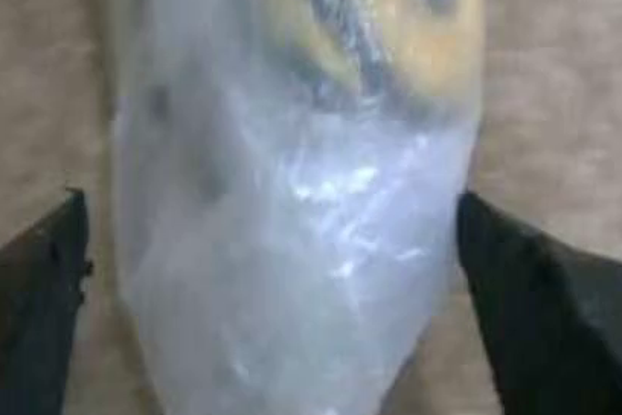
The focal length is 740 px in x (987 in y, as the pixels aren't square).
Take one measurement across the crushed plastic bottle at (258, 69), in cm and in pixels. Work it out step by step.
Actual span: about 6.9 cm
Opposite edges: (113, 87), (481, 43)
Span in pixels = sqrt((481 - 113)^2 + (87 - 43)^2) = 371 px
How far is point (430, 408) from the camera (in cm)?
14.6
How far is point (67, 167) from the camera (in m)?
0.167
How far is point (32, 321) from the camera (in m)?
0.099
